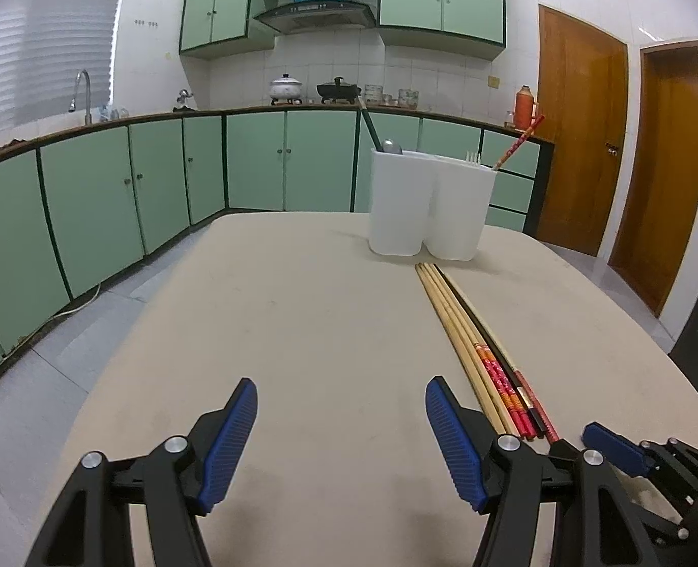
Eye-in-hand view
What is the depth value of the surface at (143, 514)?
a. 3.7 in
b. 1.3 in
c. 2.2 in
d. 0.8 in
a
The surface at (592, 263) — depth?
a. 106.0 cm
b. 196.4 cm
b
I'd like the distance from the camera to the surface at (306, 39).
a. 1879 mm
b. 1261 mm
a
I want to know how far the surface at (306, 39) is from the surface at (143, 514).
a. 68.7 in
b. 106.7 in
b
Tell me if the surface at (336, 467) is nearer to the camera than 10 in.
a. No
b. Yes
b
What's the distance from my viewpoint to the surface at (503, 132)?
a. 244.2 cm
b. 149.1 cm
b
